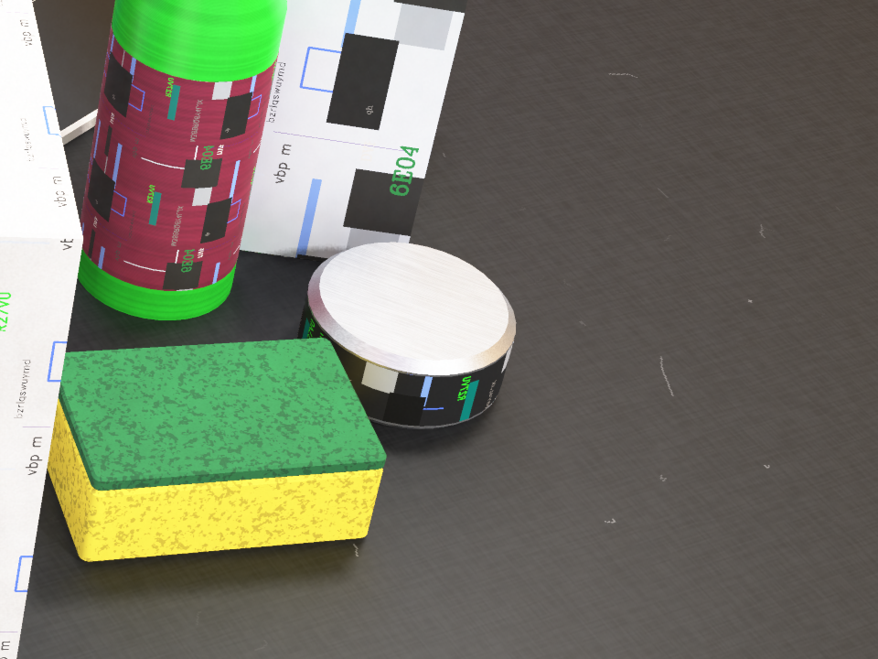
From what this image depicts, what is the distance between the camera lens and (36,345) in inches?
28.10

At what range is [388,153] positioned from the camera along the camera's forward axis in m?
1.17

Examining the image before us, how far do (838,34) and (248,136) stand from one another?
0.45m

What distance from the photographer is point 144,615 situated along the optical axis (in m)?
1.01

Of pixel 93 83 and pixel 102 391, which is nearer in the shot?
pixel 102 391

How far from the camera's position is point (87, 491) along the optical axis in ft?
3.31

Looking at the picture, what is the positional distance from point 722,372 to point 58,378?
522mm

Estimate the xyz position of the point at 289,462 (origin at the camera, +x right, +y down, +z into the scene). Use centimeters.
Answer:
(-5.4, 4.8, 102.8)

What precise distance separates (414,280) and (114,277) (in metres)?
0.12

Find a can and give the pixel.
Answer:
(412, 331)

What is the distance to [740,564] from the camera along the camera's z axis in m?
1.10

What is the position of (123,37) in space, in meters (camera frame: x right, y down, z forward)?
(-0.120, -0.111, 1.084)

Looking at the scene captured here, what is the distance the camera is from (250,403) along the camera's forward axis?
41.35 inches

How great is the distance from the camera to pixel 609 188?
129.3 centimetres

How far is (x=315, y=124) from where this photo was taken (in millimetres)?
1158

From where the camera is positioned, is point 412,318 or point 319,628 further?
point 412,318

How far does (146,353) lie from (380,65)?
0.542ft

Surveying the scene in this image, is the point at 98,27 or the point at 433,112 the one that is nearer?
the point at 433,112
